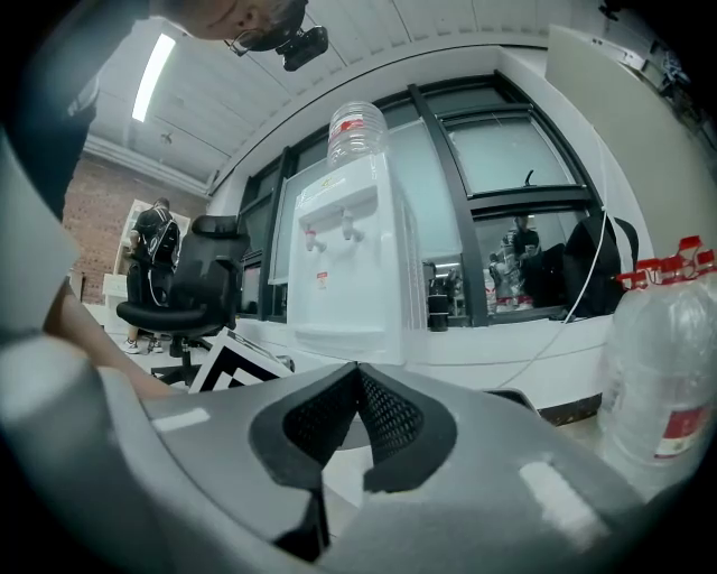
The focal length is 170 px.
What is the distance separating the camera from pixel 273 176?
2.023 metres

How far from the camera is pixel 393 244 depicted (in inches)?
11.15

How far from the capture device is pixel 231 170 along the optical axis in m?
1.999

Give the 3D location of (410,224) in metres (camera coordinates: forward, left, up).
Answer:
(0.422, -0.135, 0.149)

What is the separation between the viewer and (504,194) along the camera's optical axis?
2.282 feet

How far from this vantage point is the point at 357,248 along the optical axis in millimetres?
357

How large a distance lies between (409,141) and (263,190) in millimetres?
2071

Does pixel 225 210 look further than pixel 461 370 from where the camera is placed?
Yes

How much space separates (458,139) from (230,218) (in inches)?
68.35

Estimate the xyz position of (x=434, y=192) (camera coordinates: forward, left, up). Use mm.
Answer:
(945, -472, 564)

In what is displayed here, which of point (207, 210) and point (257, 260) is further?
point (207, 210)

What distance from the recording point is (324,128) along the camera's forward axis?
1.542m

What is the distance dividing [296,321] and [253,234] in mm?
2002

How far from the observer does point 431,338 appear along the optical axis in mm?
603

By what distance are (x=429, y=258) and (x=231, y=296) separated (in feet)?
3.546

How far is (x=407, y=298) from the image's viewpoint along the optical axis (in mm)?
303

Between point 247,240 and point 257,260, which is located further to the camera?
point 257,260

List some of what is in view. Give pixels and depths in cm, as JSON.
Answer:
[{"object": "dispenser", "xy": [348, 270], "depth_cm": 36.0}]
